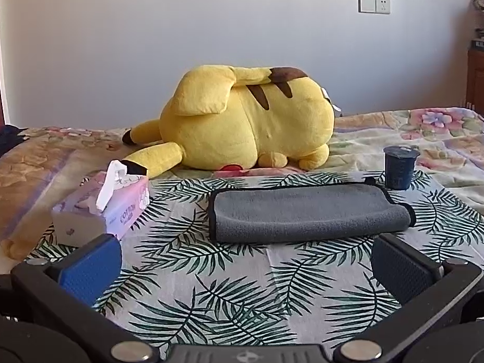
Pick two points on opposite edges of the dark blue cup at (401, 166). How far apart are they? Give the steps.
Real span ≈ 8.1 cm
Opposite edges: (401, 145), (401, 190)
Span in the image = 190 - 145 = 45 px
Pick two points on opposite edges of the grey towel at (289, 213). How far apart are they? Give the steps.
Real span ≈ 28.4 cm
Opposite edges: (209, 218), (410, 208)
Span in the image = √((410 - 209)² + (218 - 208)²) = 201 px
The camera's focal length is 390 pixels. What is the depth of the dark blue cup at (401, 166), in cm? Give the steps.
Distance from the camera = focal length × real span / span in the image = 390 × 8.1 / 45 = 70.2 cm
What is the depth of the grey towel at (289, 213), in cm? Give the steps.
Distance from the camera = focal length × real span / span in the image = 390 × 28.4 / 201 = 55.1 cm
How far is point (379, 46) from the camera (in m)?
1.802
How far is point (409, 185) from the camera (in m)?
0.664
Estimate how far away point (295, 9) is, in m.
1.734
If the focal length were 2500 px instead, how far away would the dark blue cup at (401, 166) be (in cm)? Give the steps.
Distance from the camera = focal length × real span / span in the image = 2500 × 8.1 / 45 = 450.0 cm
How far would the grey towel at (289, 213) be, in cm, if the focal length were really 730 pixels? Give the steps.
Distance from the camera = focal length × real span / span in the image = 730 × 28.4 / 201 = 103.1 cm
